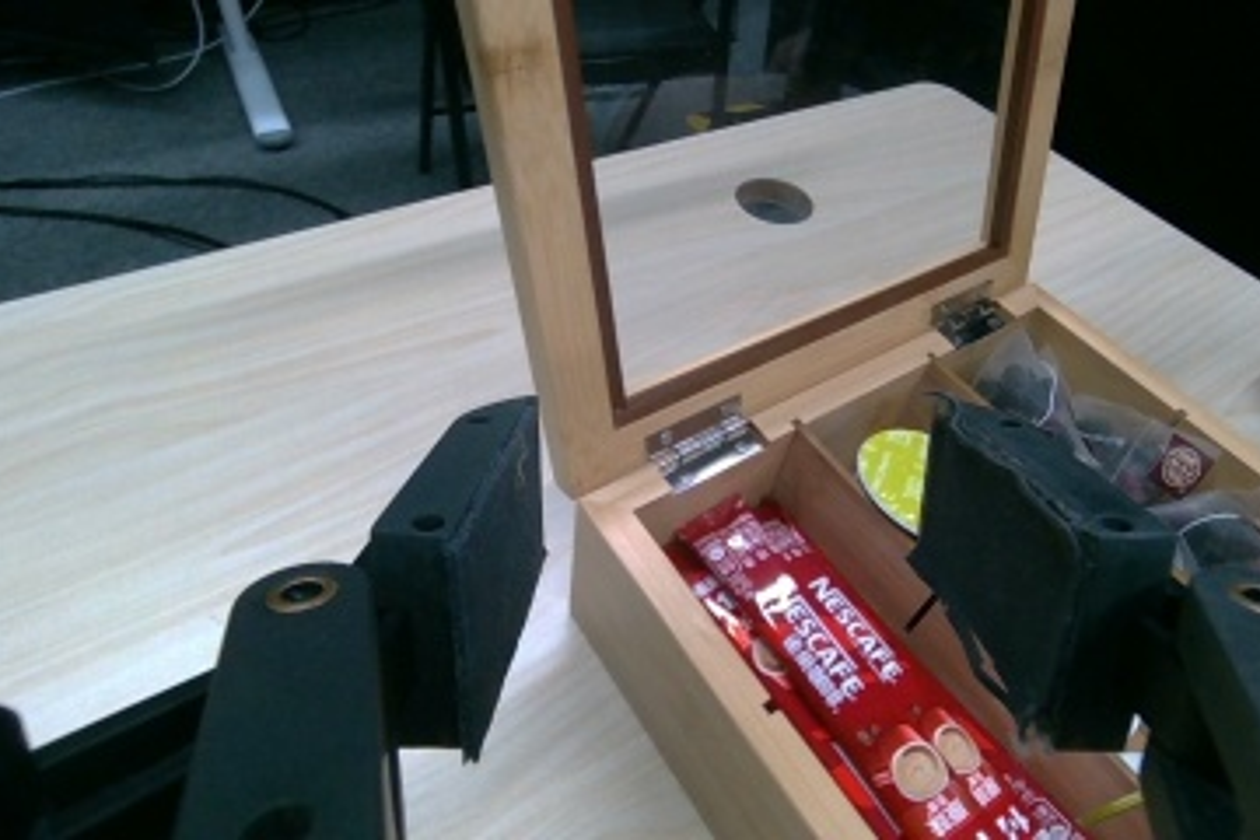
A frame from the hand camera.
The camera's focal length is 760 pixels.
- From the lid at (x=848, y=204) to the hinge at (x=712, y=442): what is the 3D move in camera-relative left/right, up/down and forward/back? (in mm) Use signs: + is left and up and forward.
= [49, -83, -18]
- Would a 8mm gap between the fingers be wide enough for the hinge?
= No.
